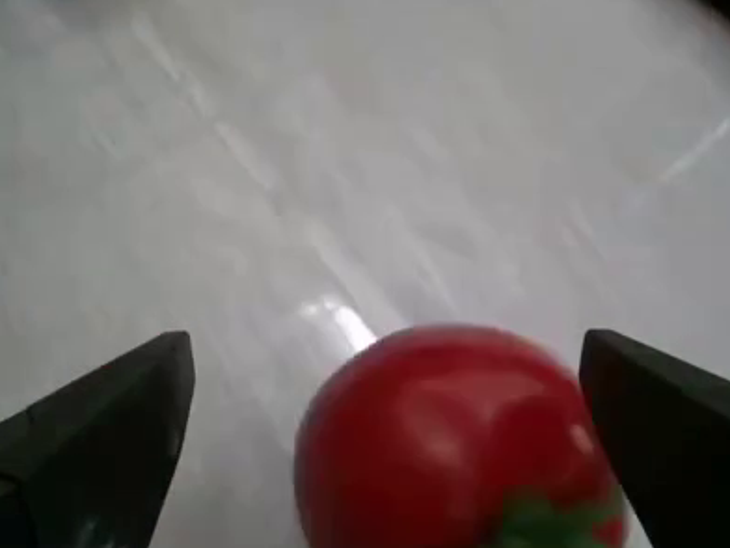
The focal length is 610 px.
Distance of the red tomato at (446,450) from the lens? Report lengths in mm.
118 mm

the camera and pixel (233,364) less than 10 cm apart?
no

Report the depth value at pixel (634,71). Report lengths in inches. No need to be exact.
9 in

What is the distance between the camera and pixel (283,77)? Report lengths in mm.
227 mm

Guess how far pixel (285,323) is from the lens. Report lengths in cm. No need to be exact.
19 cm

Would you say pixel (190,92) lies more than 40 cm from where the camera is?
no

